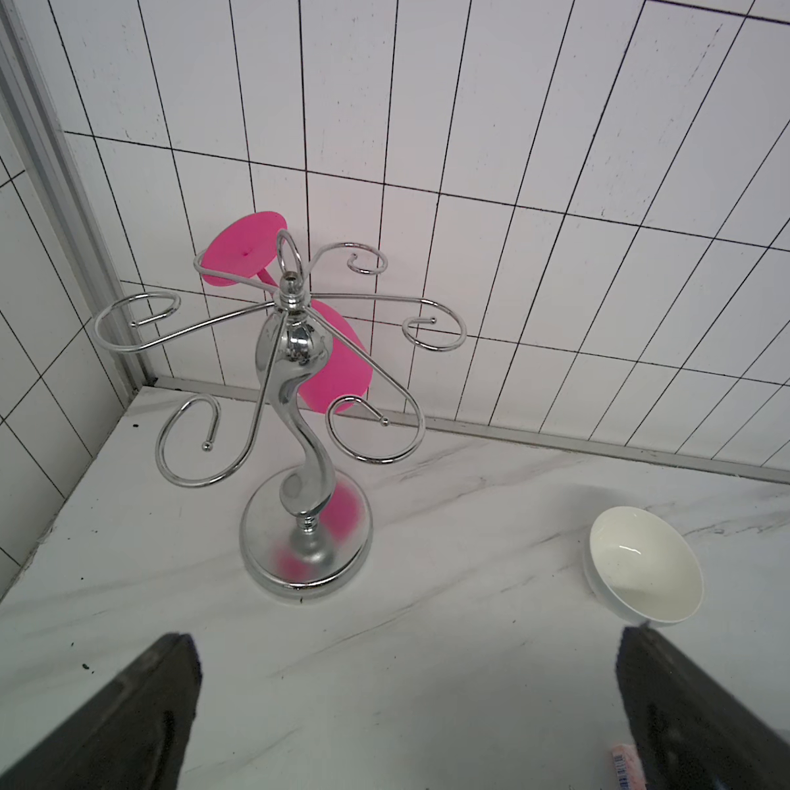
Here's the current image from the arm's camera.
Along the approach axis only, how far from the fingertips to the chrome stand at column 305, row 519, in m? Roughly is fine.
0.31
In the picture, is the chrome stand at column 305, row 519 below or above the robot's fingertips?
above
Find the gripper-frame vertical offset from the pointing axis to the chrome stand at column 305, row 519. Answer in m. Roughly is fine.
0.24 down
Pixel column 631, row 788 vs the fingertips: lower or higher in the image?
lower
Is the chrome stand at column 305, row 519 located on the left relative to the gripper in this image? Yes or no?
yes
